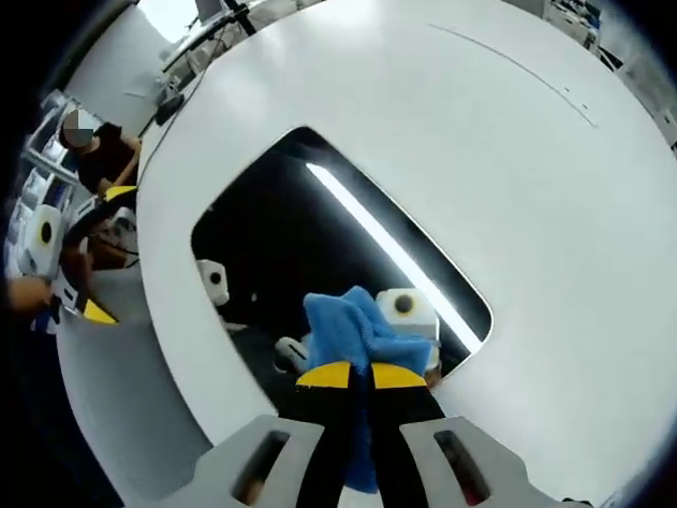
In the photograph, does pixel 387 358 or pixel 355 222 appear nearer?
pixel 387 358

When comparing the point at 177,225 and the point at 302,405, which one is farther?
the point at 177,225

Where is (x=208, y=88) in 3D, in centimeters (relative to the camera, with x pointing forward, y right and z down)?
(31.1, -27.1, -33.6)

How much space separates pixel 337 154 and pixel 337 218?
0.06 m

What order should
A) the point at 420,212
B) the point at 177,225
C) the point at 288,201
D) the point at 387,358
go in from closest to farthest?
the point at 387,358 < the point at 420,212 < the point at 288,201 < the point at 177,225

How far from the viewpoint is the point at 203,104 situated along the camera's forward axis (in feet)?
0.95

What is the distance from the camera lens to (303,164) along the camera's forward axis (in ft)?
0.57

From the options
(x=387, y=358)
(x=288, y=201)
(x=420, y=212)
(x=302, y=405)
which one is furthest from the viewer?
(x=288, y=201)

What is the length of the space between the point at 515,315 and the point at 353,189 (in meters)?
0.14

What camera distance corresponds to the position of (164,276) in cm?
21.1

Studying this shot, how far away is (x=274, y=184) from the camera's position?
0.587 feet

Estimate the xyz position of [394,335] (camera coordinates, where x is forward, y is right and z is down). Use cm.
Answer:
(11.7, 3.1, 4.5)

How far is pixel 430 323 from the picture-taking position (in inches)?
4.83

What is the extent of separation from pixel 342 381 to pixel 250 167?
0.641ft

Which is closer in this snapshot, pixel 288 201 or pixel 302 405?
pixel 302 405

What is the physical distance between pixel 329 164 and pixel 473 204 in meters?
0.11

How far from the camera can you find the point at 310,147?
177 millimetres

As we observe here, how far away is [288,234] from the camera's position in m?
0.16

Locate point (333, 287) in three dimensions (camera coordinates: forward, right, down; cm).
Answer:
(14.5, -0.4, 2.2)

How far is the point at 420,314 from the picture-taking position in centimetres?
12.6

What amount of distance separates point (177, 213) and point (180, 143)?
0.509 ft

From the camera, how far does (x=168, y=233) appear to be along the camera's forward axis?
8.82 inches

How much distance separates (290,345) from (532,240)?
0.619ft
